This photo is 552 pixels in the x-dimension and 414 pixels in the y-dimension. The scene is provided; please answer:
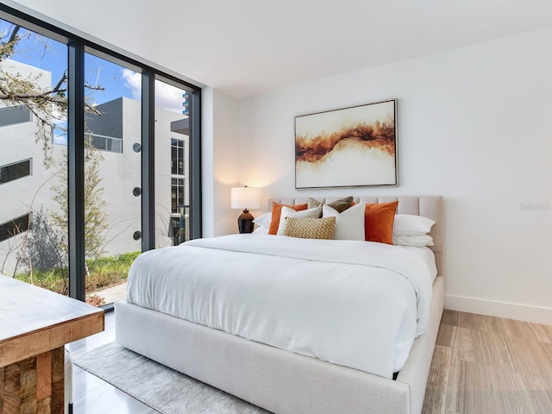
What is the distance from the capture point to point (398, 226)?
2.70m

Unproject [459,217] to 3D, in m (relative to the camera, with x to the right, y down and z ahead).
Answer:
(1.75, 0.10, 2.88)

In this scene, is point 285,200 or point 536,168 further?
point 285,200

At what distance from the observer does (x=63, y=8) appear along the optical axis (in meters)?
2.25

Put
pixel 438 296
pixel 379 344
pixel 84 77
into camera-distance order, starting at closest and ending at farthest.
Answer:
pixel 379 344 < pixel 438 296 < pixel 84 77

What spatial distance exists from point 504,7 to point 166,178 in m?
3.44

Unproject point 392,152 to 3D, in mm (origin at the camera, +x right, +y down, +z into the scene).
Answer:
(1223, -573, 3148)

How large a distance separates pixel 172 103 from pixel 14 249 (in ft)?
7.13

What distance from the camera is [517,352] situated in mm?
2043

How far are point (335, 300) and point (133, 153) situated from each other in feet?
9.05

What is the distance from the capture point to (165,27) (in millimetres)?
2504

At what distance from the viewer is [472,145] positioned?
280 cm

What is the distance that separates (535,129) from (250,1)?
2.57 m

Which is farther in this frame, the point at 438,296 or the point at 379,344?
the point at 438,296

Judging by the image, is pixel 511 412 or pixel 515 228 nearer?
pixel 511 412

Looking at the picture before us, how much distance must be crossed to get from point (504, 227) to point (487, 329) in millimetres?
905

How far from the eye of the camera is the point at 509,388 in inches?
64.6

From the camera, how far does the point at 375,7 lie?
88.4 inches

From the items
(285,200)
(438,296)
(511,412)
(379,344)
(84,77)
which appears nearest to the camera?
(379,344)

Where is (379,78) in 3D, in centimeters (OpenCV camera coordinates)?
(112, -140, 327)

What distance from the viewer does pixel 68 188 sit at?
267 centimetres

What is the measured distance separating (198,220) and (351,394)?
10.2 feet

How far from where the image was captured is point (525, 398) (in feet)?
5.10
